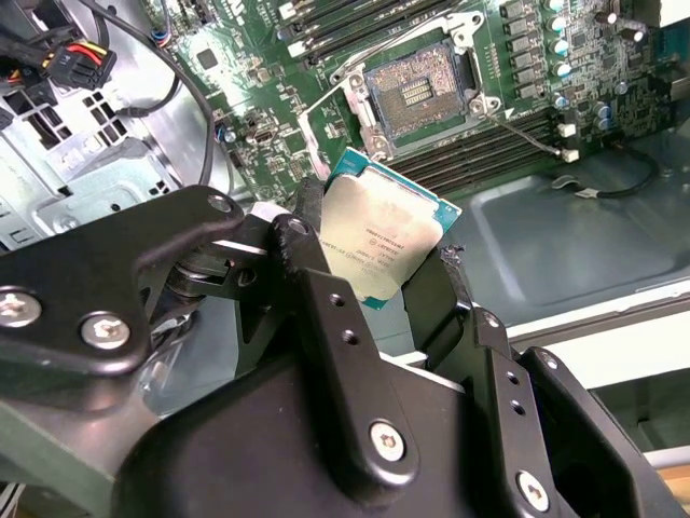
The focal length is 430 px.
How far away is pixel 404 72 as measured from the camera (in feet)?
0.920

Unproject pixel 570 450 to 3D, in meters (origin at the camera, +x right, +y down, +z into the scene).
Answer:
(0.052, 0.044, 0.096)

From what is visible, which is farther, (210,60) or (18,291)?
(210,60)

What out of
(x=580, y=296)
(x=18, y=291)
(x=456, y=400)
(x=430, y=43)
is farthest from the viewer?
(x=430, y=43)

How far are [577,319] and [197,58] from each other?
275mm

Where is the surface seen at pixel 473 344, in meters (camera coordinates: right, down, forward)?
(0.033, 0.022, 0.109)

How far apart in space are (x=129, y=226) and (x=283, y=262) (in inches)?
1.28

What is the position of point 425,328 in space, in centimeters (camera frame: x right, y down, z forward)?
(2.6, 2.3, 13.7)

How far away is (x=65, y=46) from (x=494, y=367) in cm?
24.7

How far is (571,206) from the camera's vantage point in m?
0.285

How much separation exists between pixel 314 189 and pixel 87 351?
92mm

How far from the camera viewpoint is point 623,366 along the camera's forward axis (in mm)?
219

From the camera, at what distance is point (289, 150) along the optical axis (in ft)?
1.036

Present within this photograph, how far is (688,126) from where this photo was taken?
249mm

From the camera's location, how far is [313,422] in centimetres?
6.7

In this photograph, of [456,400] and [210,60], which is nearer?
[456,400]

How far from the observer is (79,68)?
0.205 metres

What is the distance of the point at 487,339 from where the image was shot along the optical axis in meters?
0.110

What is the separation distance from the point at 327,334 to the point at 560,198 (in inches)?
10.83

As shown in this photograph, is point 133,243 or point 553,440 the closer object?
point 133,243

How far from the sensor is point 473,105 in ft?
0.945

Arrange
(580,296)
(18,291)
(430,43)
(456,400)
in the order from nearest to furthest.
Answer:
1. (18,291)
2. (456,400)
3. (580,296)
4. (430,43)

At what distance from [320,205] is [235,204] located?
1.24 inches
